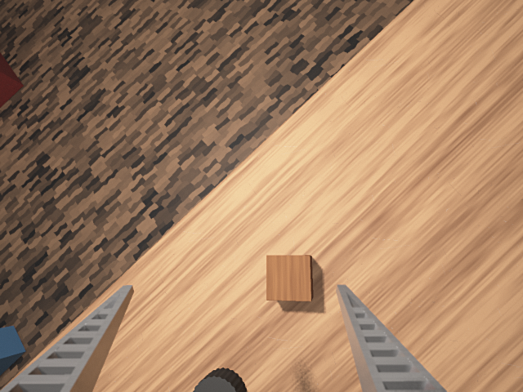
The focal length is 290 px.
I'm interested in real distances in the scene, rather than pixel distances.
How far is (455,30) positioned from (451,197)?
210 millimetres

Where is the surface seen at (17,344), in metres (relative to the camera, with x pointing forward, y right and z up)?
(1.219, -1.012, -0.615)

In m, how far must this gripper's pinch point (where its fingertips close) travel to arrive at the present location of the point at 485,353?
0.291

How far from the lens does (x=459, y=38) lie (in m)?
0.356

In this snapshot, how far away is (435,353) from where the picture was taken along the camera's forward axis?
0.290 meters

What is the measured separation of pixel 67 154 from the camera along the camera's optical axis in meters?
1.416

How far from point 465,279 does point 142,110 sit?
1.414 meters

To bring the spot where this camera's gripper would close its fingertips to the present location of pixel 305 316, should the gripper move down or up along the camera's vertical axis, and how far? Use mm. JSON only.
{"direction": "down", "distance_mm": 90}

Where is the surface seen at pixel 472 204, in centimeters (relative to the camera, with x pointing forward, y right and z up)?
(31.2, 22.3, -1.0)

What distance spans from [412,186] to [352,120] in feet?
0.342

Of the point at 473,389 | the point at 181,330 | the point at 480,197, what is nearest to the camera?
the point at 473,389

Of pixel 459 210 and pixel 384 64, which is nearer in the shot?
pixel 459 210

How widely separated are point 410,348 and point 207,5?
163.2 cm

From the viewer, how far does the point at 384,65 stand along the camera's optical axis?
368mm

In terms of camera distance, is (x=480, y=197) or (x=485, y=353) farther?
(x=480, y=197)

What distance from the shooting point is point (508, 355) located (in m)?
0.277

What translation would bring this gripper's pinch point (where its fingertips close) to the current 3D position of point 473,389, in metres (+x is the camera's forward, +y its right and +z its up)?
(0.143, 0.212, -0.141)

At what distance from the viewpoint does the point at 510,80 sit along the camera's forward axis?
0.332 meters

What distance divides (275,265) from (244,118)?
3.416 feet

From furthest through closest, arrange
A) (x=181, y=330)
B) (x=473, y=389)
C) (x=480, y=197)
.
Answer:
(x=181, y=330)
(x=480, y=197)
(x=473, y=389)

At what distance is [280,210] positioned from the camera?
35.5cm

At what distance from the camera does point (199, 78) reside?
53.28 inches

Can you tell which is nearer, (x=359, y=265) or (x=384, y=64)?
(x=359, y=265)

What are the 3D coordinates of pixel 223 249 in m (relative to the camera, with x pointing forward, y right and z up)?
(0.359, -0.047, -0.065)

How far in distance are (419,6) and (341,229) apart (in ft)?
1.004

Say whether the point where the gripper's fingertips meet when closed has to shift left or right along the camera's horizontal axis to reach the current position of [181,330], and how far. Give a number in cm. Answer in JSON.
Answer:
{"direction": "left", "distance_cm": 8.2}

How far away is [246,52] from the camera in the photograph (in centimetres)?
132.9
